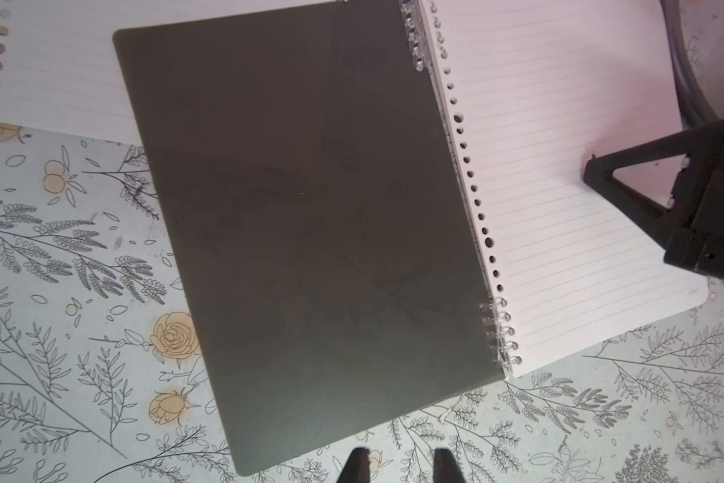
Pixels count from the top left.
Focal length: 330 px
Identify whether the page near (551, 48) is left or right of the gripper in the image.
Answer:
My answer: right.
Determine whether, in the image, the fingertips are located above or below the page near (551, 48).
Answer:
The fingertips appear below the page near (551, 48) in the image.
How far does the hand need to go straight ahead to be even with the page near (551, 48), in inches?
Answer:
Around 8.9 in to go.
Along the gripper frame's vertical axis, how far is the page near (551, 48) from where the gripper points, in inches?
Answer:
It's 4.5 in up.
